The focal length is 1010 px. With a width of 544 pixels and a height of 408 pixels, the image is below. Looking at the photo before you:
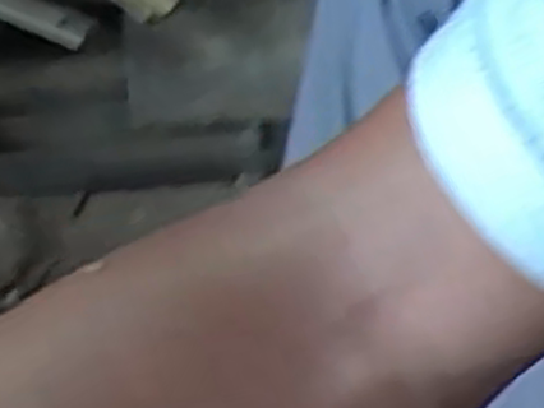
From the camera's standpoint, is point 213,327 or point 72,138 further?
point 72,138

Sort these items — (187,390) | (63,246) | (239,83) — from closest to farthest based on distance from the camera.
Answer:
(187,390), (63,246), (239,83)

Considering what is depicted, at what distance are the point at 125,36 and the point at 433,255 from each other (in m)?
0.81

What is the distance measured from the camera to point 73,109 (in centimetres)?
94.4

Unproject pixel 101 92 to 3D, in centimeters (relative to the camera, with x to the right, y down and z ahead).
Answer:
(-15.9, -10.4, 94.1)

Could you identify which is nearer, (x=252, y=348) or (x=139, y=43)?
(x=252, y=348)

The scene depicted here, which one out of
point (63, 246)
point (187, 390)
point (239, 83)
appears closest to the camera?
point (187, 390)

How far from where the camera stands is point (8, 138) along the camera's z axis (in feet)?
3.14

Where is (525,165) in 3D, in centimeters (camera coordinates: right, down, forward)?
(4.1, -0.6, 16.3)

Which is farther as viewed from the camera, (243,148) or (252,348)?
(243,148)

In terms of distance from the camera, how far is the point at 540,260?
16.8 cm

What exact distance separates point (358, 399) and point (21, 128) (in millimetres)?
825

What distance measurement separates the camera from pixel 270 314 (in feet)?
0.57

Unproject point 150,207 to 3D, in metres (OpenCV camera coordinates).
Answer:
(-0.101, 0.003, 0.827)

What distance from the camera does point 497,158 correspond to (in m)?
0.17

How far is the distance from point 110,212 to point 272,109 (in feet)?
0.57

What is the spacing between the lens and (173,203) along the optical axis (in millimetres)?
841

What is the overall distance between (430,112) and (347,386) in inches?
1.97

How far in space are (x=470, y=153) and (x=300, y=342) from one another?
0.141 ft

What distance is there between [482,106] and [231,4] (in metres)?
0.86

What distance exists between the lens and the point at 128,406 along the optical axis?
165 mm

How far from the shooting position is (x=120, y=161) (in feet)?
2.79

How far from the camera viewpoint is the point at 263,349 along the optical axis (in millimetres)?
172
